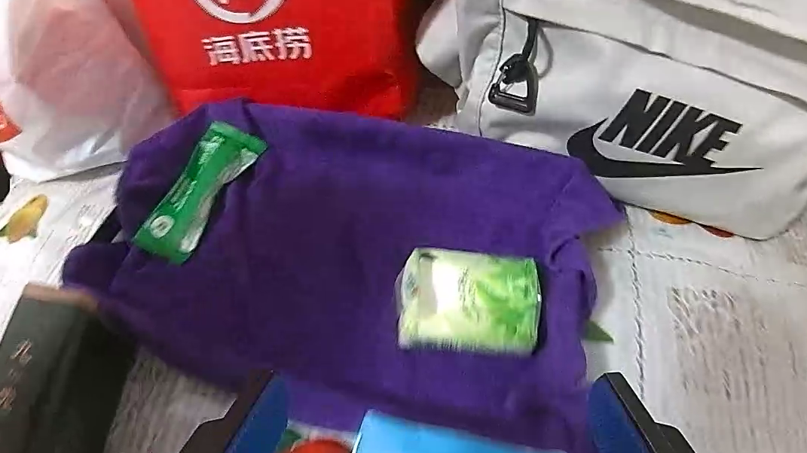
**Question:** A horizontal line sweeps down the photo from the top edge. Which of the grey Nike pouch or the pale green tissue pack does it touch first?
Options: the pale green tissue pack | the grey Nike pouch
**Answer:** the grey Nike pouch

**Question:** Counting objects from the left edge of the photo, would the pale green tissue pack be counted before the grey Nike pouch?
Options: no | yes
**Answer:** yes

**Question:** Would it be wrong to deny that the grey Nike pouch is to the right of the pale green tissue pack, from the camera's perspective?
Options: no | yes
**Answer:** yes

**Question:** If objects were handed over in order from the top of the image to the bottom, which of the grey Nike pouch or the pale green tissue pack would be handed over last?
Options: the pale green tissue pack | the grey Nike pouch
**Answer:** the pale green tissue pack

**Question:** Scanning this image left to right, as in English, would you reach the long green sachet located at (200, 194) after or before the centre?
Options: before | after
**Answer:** before

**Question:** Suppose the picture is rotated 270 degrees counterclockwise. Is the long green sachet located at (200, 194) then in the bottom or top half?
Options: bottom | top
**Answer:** top

